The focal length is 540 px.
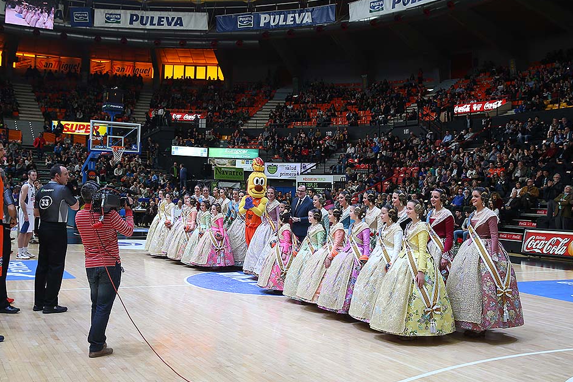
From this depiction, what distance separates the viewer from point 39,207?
6.81 m

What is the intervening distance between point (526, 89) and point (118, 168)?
1770 centimetres

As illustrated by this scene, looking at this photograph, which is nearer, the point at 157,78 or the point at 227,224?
the point at 227,224

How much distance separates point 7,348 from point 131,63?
34.5 metres

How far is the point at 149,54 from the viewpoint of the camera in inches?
1457

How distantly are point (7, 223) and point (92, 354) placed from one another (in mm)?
2757

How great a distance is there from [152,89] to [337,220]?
1240 inches

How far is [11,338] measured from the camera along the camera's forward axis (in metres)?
5.65

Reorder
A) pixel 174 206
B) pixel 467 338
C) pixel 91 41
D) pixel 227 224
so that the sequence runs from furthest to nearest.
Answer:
pixel 91 41
pixel 174 206
pixel 227 224
pixel 467 338

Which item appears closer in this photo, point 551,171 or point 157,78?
point 551,171

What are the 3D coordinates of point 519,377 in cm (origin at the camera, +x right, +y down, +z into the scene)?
(205, 164, 494)

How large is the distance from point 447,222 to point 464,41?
2436 centimetres

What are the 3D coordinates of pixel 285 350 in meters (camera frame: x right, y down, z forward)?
(-0.01, 1.62, 5.61)

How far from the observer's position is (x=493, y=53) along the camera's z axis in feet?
90.5

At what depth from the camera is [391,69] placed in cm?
3180

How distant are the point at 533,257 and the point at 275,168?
11.8m

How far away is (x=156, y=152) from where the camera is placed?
92.0ft

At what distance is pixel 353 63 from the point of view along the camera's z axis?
32774 millimetres

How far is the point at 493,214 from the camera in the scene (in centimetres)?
638

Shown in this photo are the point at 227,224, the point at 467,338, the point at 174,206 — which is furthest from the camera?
the point at 174,206

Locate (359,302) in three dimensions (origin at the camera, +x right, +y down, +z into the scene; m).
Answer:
(0.87, 1.33, 6.58)

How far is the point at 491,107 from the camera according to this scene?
73.1ft

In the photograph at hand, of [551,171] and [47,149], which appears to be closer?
[551,171]
